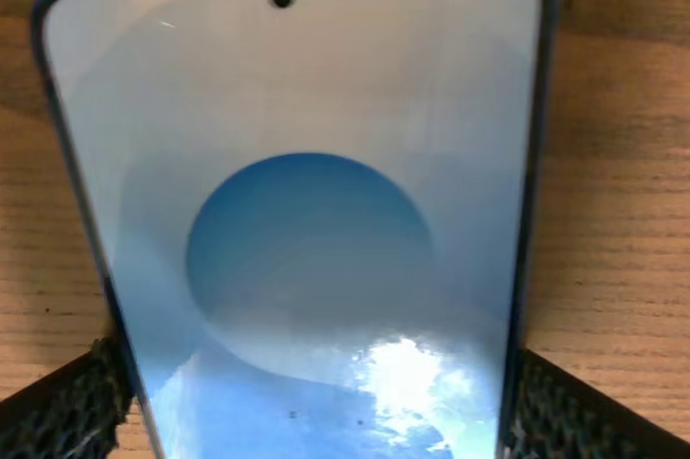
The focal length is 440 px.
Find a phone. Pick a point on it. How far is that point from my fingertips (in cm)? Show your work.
Where the fingertips would meet: pixel (309, 374), depth: about 9.5 cm
Phone: pixel (297, 111), depth: about 7.0 cm
Ahead = object depth - fingertip depth = 7.0 - 9.5 = -2.5 cm
Right of the fingertips: about -0.2 cm
Down from the fingertips: about -5.1 cm
Distance = sqrt(ahead^2 + right^2 + down^2) = sqrt((-2.5)^2 + (-0.2)^2 + (-5.1)^2) = 5.7 cm
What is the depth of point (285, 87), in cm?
6.9
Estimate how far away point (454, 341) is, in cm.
8.4
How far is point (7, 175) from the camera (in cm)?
8.1
